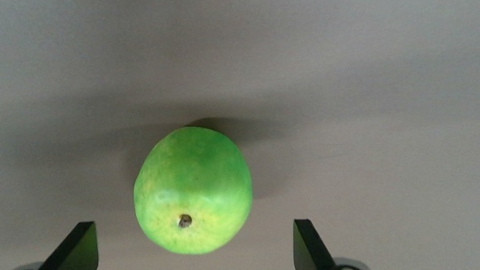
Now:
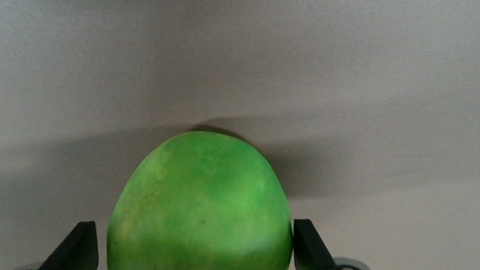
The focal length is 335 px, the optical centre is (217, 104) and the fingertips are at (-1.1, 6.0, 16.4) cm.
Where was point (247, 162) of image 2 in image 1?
[223, 146]
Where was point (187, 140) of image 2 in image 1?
[185, 132]
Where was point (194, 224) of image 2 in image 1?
[191, 179]
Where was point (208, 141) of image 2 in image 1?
[198, 133]
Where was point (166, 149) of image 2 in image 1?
[172, 137]
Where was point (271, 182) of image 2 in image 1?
[238, 158]
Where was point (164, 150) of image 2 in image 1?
[171, 138]
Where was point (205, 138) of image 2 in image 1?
[197, 131]
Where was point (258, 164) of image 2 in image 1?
[230, 147]
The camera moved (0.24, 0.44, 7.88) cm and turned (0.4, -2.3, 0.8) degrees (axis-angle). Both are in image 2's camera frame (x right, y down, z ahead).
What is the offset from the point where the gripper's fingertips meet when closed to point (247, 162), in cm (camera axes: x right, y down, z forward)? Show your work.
Match in image 1: (223, 146)
Lens distortion: small
Corrected for the turn = (223, 146) rotated by (-0.4, 2.3, -0.8) degrees = (237, 148)
Disparity in y = 148 - 162 = -14 px
Pixels from centre = 148 - 104 = 44 px
Depth = (focal length * move down - pixels from centre * move ahead) / disparity = (335 * 0.44 - 44 * 7.88) / (-14) = (147.4 - 346.72) / (-14) = -199.32 / (-14) = 14.2 cm
Right of the camera = (x - centre x) * depth / focal length = (247 - 217) * 14.2 / 335 = 1.3 cm
Down from the camera = (y - centre y) * depth / focal length = (162 - 104) * 14.2 / 335 = 2.5 cm
Offset = (right, down, depth) - fingertips = (1.3, 2.5, 14.2) - (-1.1, 6.0, 16.4) = (2.4, -3.5, -2.2) cm
Between the fingers? no
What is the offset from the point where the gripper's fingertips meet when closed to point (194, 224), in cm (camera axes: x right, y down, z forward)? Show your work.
Match in image 1: (191, 179)
Lens distortion: small
Corrected for the turn = (191, 179) rotated by (-0.4, 2.3, -0.8) degrees = (206, 182)
Disparity in y = 182 - 224 = -42 px
Pixels from centre = 182 - 104 = 78 px
Depth = (focal length * move down - pixels from centre * move ahead) / disparity = (335 * 0.44 - 78 * 7.88) / (-42) = (147.4 - 614.64) / (-42) = -467.24 / (-42) = 11.1 cm
Right of the camera = (x - centre x) * depth / focal length = (194 - 217) * 11.1 / 335 = -0.8 cm
Down from the camera = (y - centre y) * depth / focal length = (224 - 104) * 11.1 / 335 = 4.0 cm
Offset = (right, down, depth) - fingertips = (-0.8, 4.0, 11.1) - (-1.1, 6.0, 16.4) = (0.3, -2.0, -5.3) cm
Between the fingers? no
